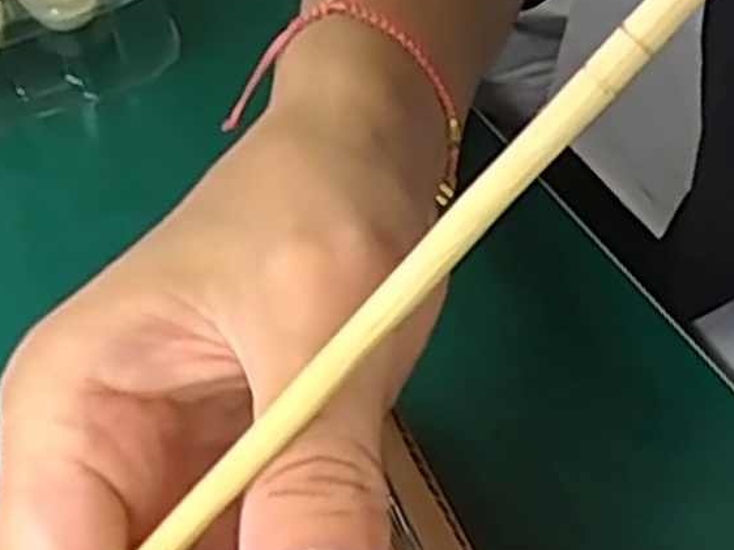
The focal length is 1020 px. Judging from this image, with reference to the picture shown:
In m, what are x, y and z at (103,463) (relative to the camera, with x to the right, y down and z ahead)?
(-0.040, 0.029, 0.159)

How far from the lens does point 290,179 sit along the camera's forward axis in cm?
17.3

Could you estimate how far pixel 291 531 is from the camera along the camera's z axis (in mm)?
140

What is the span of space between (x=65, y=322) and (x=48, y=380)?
0.041 ft

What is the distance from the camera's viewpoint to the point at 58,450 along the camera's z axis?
0.515ft

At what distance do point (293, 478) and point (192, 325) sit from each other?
0.035 metres

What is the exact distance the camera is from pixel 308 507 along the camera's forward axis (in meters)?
0.142

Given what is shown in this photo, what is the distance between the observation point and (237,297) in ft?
0.531

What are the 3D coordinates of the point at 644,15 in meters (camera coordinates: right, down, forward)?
(0.033, -0.031, 0.122)

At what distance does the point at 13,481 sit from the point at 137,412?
0.82 inches

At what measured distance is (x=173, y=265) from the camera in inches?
6.72

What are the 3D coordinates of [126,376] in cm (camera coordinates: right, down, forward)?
(-3.8, 1.6, 16.3)

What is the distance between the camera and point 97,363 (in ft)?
0.533

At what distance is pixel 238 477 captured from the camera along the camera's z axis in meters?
0.148

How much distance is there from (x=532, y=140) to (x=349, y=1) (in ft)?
0.413

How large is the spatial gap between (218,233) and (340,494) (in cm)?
5.2

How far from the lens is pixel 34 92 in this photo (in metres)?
0.329

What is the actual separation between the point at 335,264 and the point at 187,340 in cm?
3.0
